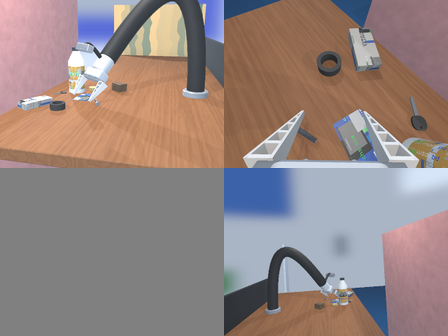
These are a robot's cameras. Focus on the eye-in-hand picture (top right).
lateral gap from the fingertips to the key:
right: 6 inches
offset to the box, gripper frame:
right: 2 inches; up: 4 inches; forward: 3 inches
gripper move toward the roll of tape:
left: 0 inches; up: 3 inches; forward: 3 inches
